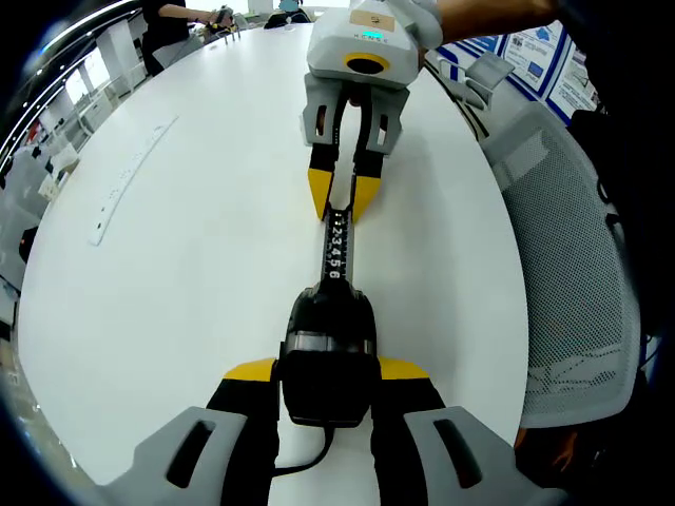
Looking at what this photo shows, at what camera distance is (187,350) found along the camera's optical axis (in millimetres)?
163

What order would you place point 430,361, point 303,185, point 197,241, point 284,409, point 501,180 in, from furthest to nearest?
point 501,180 > point 303,185 > point 197,241 > point 430,361 > point 284,409

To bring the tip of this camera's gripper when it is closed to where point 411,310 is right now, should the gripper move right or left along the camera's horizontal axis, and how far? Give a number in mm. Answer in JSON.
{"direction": "right", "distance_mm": 68}

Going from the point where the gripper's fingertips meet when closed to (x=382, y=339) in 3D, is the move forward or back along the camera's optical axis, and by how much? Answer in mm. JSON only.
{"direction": "forward", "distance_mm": 63}

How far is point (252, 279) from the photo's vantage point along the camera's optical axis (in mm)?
193

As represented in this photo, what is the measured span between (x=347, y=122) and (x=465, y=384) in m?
0.364

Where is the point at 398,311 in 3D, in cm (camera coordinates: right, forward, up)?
(5.8, 18.8, -4.8)

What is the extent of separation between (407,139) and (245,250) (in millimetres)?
266

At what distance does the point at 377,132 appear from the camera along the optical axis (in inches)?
6.51

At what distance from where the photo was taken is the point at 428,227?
0.223 meters

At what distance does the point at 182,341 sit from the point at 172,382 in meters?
0.047

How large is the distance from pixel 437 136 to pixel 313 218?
25.4 centimetres

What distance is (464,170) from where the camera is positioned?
26.5 centimetres

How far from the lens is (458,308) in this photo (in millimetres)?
190

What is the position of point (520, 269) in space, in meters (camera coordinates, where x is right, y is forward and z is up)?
(0.240, 0.209, -0.016)

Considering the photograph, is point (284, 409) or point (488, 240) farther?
point (488, 240)

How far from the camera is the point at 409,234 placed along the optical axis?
0.715 ft

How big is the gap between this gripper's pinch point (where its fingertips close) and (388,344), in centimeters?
7.8

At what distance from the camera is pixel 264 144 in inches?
10.42

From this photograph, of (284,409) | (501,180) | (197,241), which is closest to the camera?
(284,409)

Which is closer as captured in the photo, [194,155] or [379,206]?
[379,206]

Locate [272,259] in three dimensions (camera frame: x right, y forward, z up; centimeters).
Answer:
(-5.5, 20.2, -0.2)

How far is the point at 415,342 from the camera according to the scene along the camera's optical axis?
0.584 ft

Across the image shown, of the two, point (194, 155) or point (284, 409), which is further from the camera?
point (194, 155)

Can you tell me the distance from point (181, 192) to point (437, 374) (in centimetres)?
35.3

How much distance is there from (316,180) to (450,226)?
0.511 ft

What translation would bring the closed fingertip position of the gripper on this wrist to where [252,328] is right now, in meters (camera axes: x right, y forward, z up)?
(-0.072, 0.061, -0.003)
